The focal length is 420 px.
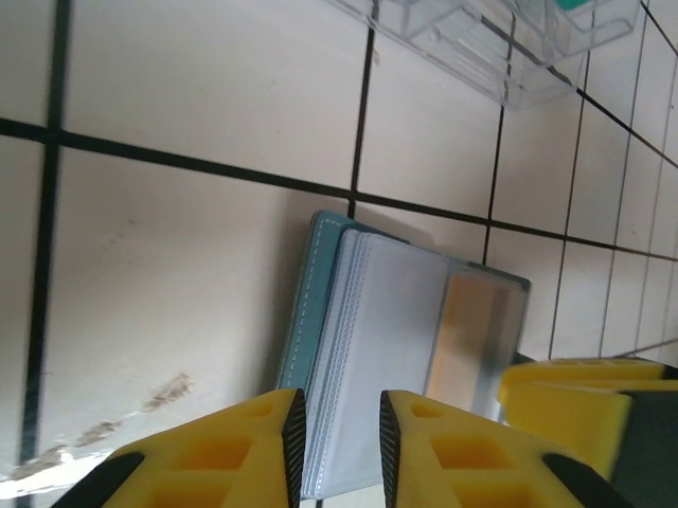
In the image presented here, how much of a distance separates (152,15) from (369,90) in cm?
8.2

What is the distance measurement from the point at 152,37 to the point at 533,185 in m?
0.223

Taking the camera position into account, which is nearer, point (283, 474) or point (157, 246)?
point (283, 474)

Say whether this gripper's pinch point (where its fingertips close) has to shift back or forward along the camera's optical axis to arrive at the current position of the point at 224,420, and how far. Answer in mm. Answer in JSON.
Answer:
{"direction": "back", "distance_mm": 19}

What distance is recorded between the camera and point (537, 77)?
246 mm

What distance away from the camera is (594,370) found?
6.60 inches

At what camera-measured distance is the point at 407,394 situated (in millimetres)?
86

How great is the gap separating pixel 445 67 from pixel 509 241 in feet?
0.352

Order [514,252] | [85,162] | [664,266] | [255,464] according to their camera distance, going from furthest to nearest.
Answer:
[664,266]
[514,252]
[85,162]
[255,464]

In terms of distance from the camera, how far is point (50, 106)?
10.2cm

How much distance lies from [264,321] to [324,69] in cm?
9.3

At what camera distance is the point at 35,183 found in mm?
102

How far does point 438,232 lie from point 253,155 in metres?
0.102

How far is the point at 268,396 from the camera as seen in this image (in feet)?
0.280

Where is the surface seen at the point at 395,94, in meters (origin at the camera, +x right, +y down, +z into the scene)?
(0.025, -0.068, 0.175)

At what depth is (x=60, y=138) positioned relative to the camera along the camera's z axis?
104 mm

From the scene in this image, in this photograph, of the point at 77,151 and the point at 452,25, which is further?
the point at 452,25

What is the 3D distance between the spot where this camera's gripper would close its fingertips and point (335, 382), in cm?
5.9

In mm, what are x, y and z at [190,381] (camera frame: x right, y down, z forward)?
(-46, 39, 132)

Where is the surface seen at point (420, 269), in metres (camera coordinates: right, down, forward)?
(0.034, 0.005, 0.173)

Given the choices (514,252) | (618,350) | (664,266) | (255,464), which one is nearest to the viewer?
(255,464)

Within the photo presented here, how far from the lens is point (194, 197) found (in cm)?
12.7

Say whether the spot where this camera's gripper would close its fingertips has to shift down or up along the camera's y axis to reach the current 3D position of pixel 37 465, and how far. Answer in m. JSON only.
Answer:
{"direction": "down", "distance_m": 0.020}

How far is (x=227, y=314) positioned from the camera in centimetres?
13.7

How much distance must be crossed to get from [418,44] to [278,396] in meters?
0.161

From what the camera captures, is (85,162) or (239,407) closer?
(239,407)

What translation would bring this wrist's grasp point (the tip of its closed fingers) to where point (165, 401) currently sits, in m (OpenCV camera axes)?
(-0.054, 0.010, 0.034)
